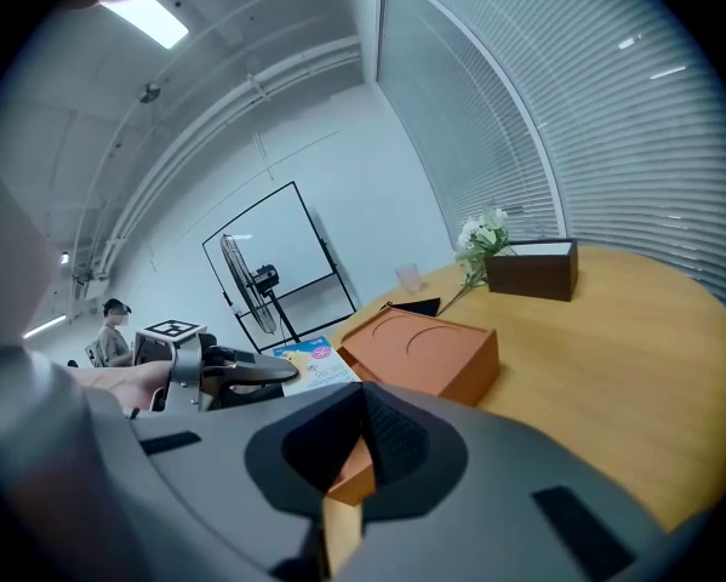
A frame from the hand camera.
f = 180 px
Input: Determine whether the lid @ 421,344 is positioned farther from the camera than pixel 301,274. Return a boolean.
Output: false
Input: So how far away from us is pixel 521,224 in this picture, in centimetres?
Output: roughly 67.6 cm
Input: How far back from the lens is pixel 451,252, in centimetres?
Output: roughly 160.7 cm
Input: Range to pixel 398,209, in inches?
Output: roughly 62.0 in
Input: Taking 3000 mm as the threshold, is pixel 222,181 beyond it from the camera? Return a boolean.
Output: false
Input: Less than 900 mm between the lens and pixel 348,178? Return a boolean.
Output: false
